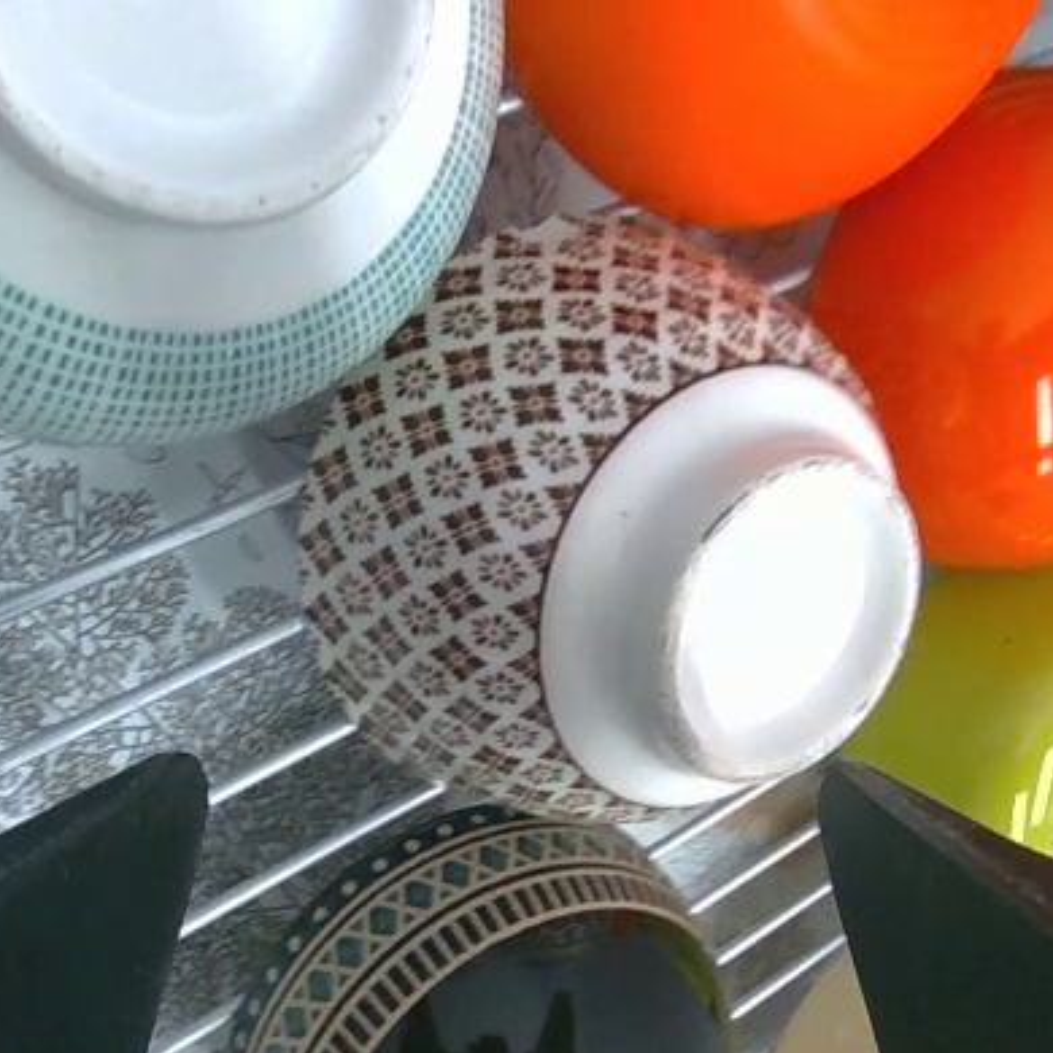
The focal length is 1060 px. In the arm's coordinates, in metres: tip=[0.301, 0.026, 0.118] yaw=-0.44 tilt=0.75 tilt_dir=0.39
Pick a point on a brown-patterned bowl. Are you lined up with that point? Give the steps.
Brown-patterned bowl: pixel (595, 568)
Where the gripper would land if lowered straight down: (411, 713)
Offset right in the picture ≈ 0.016 m
Offset up in the picture ≈ 0.029 m
Picture right, in the arm's axes = (cos(yaw), sin(yaw)) = (cos(-0.44), sin(-0.44)) = (0.905, -0.426)
Picture up, in the arm's axes = (-sin(yaw), cos(yaw)) = (0.426, 0.905)
Move = offset right * picture right + offset up * picture up = 0.016 * (0.905, -0.426) + 0.029 * (0.426, 0.905) = (0.027, 0.019) m
New position = tip + move = (0.301, 0.026) + (0.027, 0.019) = (0.328, 0.045) m
Length of the move = sqrt(0.027^2 + 0.019^2) = 0.033 m
Lined up (within 0.02 m)? 0.033 >= 0.02, so no
